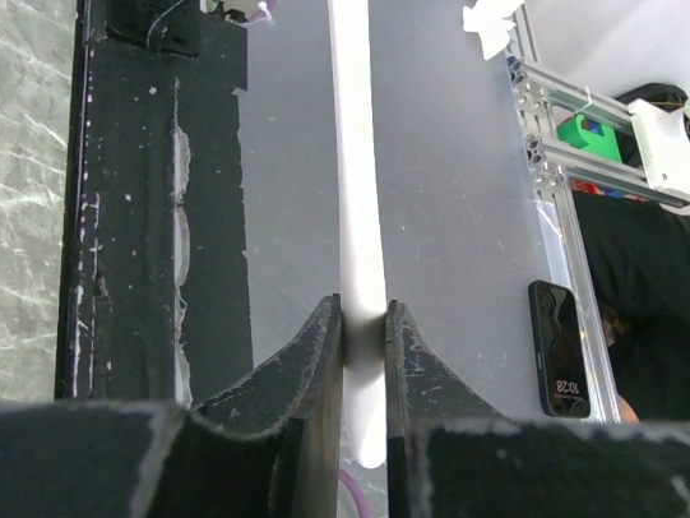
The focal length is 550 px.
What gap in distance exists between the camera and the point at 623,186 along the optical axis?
81.8 cm

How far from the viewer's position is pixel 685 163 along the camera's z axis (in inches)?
32.09

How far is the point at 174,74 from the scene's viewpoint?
0.450m

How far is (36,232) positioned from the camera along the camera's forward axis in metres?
0.368

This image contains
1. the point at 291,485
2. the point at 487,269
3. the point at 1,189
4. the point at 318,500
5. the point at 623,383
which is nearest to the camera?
the point at 291,485

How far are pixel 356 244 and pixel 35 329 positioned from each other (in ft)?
0.990

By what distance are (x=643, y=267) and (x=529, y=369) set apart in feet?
1.372

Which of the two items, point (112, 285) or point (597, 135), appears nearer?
point (112, 285)

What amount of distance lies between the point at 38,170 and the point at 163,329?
5.25 inches

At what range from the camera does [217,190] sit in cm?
44.0

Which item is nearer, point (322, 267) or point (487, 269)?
point (322, 267)

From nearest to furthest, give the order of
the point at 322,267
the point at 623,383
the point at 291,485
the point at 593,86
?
the point at 291,485 < the point at 322,267 < the point at 623,383 < the point at 593,86

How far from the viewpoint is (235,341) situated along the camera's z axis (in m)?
0.412

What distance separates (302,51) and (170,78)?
141 millimetres

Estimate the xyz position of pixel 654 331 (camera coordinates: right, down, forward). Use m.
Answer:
(0.521, 0.122, 0.882)

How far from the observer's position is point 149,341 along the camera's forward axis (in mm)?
383

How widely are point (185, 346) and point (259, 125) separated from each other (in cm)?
19.8

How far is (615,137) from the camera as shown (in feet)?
2.789

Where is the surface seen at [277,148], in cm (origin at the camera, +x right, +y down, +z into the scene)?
(-5.8, -9.6, 48.3)

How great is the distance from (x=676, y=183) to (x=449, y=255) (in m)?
0.507

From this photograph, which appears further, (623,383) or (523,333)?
(623,383)

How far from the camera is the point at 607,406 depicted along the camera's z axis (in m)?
0.634

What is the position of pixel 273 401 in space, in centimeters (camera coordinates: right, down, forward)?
(-1.0, 2.1, 8.2)
